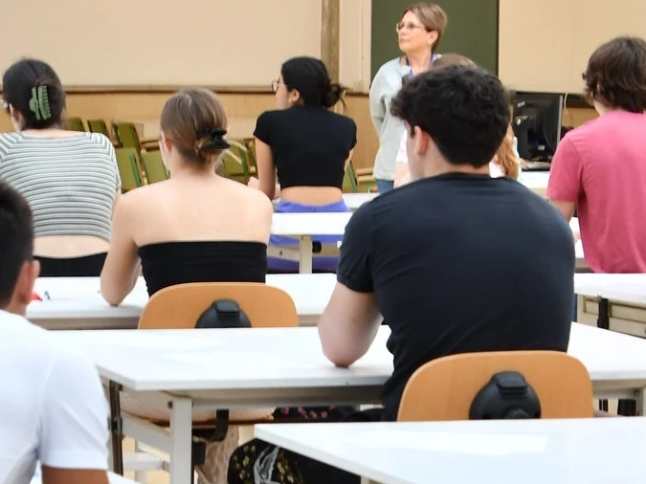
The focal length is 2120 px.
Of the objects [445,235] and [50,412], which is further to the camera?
[445,235]

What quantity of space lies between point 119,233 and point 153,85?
33.5 ft

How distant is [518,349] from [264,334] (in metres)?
0.85

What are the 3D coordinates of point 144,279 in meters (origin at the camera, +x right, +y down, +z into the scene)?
(-0.49, 0.10, 5.84)

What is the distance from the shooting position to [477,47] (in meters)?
14.2

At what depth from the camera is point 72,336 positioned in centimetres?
429

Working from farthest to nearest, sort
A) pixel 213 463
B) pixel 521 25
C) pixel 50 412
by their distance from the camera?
pixel 521 25, pixel 213 463, pixel 50 412

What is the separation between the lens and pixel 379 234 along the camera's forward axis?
418cm

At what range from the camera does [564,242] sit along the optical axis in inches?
170

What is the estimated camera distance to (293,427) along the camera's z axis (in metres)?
3.68

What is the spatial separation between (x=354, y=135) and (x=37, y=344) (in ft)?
21.0

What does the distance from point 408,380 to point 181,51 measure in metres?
11.6

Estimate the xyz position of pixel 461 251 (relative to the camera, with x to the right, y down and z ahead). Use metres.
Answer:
(0.27, 0.02, 4.16)

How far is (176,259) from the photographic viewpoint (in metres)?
5.40

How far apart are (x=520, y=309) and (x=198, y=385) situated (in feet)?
2.15

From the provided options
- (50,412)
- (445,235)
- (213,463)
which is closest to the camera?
(50,412)

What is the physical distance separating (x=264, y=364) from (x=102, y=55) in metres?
11.1

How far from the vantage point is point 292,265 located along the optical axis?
8853 millimetres

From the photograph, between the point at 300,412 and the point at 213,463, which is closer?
the point at 300,412

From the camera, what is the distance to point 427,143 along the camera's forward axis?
4.28 metres

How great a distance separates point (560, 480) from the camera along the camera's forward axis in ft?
10.8

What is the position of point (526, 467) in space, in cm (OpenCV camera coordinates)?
(33, 36, 341)

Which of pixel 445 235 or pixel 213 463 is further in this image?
pixel 213 463
